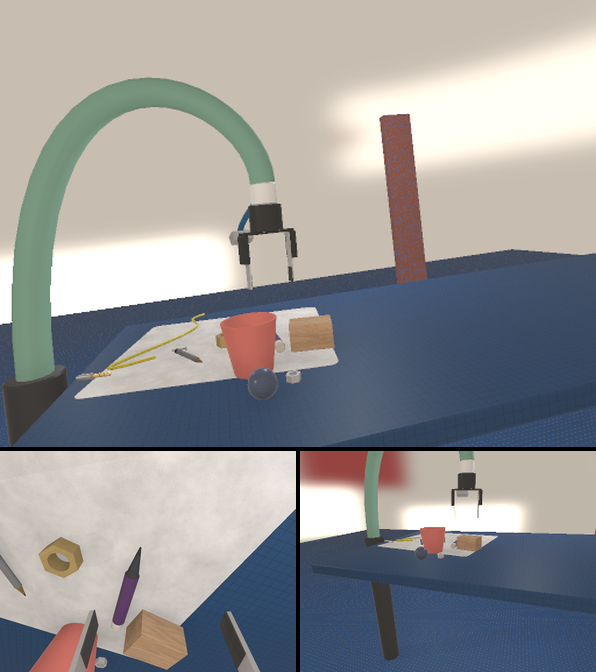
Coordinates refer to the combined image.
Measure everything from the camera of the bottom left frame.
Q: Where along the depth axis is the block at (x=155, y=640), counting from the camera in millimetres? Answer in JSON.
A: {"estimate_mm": 239}
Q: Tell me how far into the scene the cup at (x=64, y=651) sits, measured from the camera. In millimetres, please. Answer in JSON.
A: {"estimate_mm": 242}
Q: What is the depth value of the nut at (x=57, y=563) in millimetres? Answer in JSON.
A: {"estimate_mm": 218}
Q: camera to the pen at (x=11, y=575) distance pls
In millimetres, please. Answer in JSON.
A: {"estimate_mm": 231}
